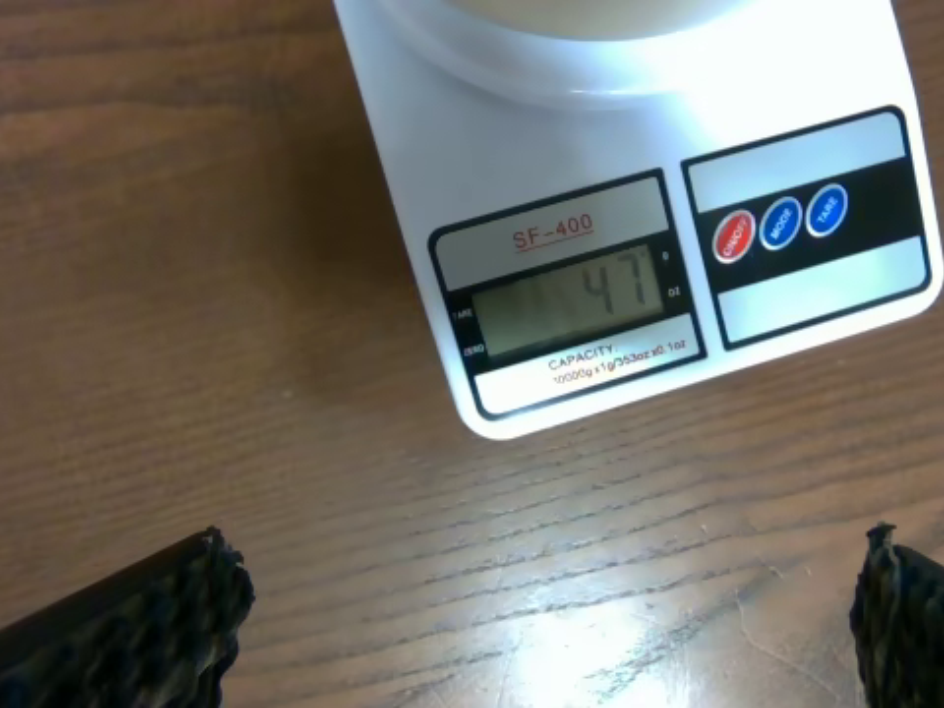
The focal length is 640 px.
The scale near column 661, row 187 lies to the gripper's right.
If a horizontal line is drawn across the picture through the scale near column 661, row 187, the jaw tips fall below it.
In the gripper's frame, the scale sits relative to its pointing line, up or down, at 3.6 cm up.
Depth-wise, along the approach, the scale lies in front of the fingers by 10.8 cm.
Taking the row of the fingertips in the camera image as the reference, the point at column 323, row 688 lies below it.
